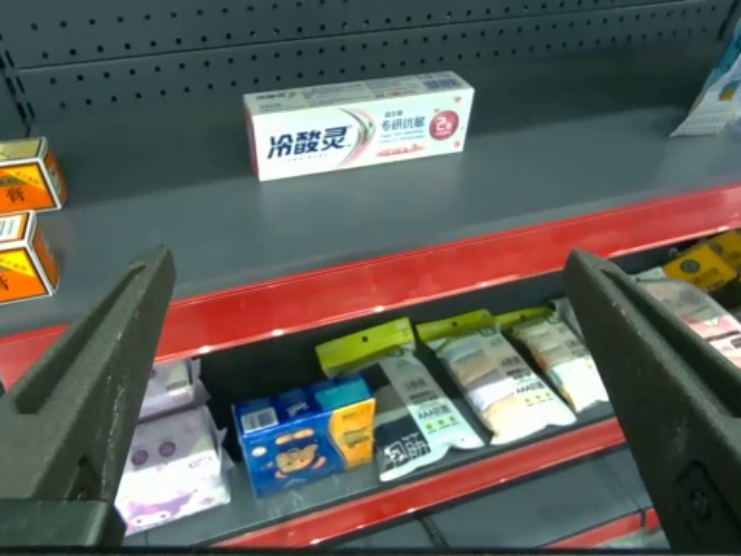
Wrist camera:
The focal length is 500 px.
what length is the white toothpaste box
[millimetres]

about 193 mm

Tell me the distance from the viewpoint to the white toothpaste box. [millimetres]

about 416 mm

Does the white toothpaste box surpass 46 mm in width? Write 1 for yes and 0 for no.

1

